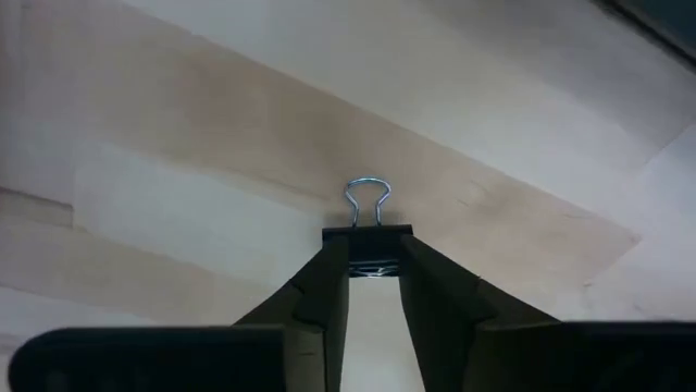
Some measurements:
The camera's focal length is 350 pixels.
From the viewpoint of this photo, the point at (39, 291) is 15 cm away.
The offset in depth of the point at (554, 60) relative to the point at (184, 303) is -6 cm.
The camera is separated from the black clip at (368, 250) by 12 cm.
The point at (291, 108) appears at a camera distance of 10 cm.
